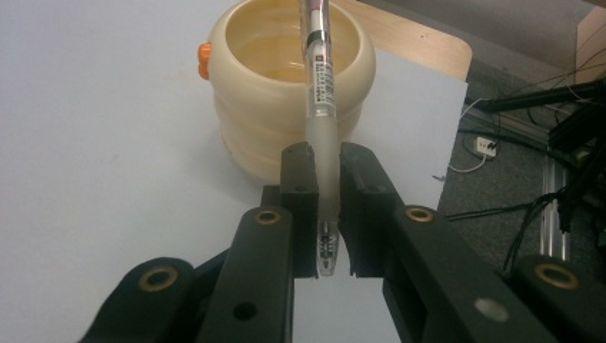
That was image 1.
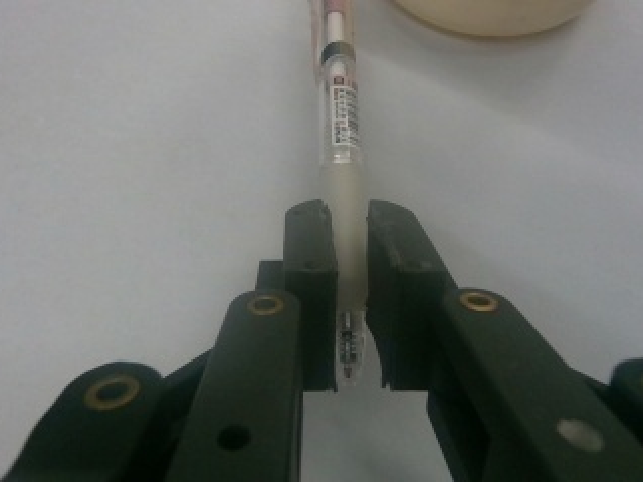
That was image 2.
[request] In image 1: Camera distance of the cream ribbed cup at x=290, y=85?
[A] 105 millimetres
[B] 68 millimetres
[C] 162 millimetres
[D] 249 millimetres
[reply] C
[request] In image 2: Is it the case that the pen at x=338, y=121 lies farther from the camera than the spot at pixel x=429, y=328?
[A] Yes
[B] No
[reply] A
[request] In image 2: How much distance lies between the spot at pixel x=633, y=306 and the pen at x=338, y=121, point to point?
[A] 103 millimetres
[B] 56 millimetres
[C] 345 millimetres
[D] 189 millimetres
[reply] A
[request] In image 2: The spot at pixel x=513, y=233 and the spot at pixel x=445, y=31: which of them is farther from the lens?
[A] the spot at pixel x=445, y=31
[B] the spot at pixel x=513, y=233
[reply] A
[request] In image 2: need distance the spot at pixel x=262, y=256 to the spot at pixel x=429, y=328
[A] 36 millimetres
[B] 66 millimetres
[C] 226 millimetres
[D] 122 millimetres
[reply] B
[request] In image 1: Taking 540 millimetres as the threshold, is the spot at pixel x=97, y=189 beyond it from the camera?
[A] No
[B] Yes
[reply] A
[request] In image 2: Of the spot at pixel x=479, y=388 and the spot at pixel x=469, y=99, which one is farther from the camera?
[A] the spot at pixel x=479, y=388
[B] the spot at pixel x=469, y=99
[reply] B
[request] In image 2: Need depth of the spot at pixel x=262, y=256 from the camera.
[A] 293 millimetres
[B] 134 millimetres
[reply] B
